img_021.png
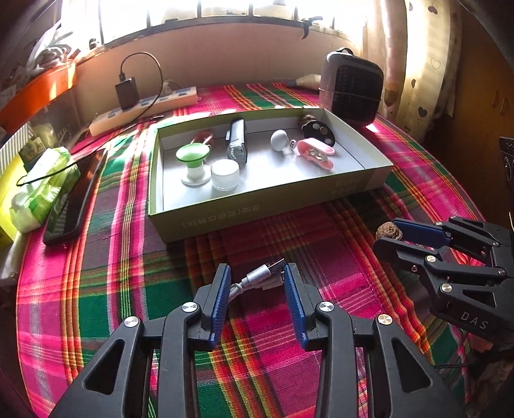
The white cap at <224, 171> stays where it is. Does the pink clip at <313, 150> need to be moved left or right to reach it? Left
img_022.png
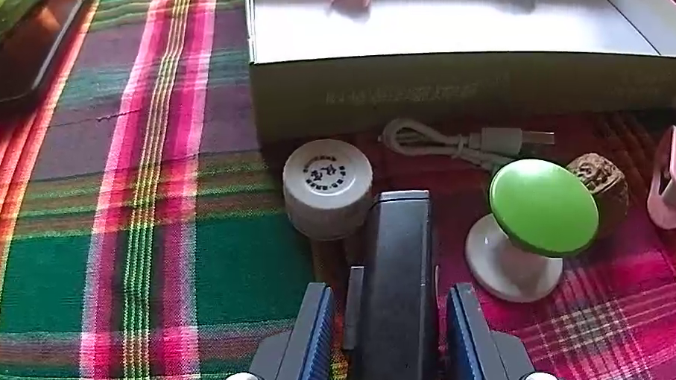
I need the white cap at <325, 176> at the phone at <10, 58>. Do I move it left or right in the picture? Left
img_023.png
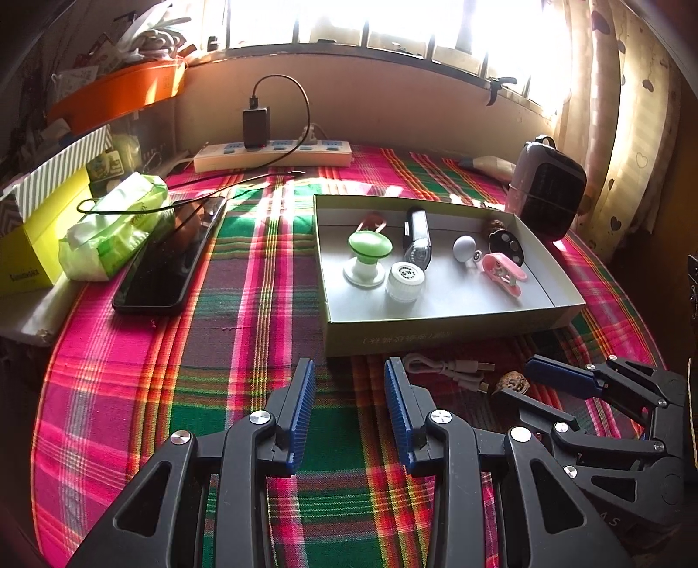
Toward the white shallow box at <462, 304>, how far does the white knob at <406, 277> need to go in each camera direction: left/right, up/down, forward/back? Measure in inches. 2.0 inches right, 0.8 inches down, 0.6 inches forward
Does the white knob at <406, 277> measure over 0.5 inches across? Yes
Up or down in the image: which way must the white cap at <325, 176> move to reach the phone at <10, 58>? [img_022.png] Up
